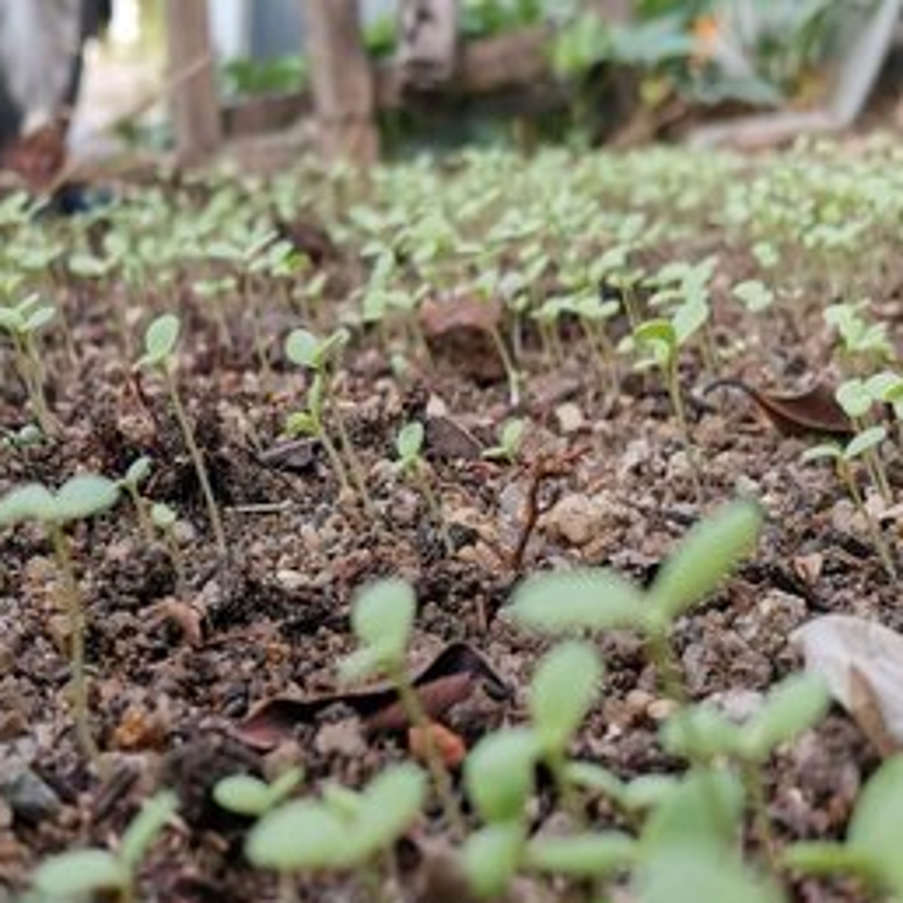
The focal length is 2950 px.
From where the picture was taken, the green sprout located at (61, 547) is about 363 millimetres away.
